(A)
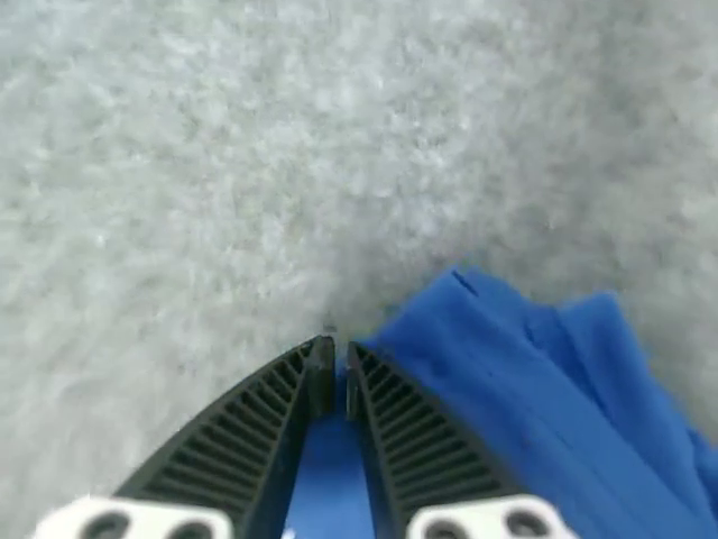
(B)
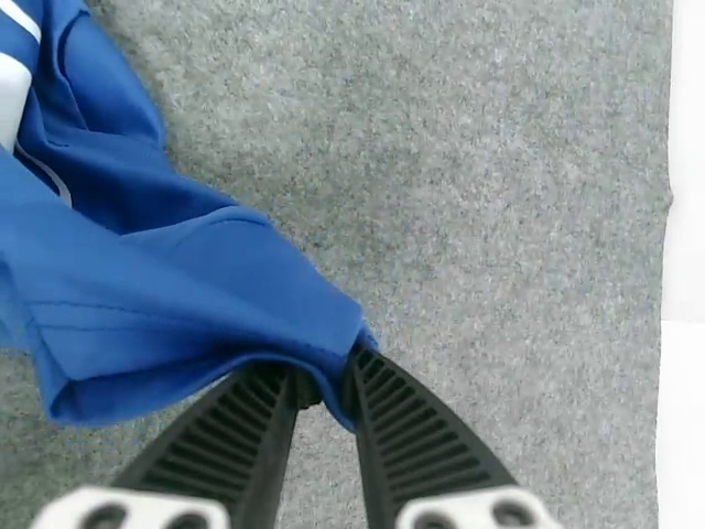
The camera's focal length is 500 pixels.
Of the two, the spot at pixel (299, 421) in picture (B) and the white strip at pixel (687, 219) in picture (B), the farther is the white strip at pixel (687, 219) in picture (B).
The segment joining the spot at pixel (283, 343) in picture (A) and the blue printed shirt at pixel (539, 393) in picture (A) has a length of 63 mm.
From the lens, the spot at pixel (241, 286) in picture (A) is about 130 mm away.
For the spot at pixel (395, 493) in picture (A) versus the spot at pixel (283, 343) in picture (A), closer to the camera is the spot at pixel (395, 493) in picture (A).
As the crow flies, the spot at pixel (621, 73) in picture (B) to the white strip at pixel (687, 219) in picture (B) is 129 mm.
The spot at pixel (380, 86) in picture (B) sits 285 mm from the camera.
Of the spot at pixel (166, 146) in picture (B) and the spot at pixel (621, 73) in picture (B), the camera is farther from the spot at pixel (621, 73) in picture (B).
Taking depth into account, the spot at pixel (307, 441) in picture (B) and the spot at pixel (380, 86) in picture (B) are 201 mm apart.
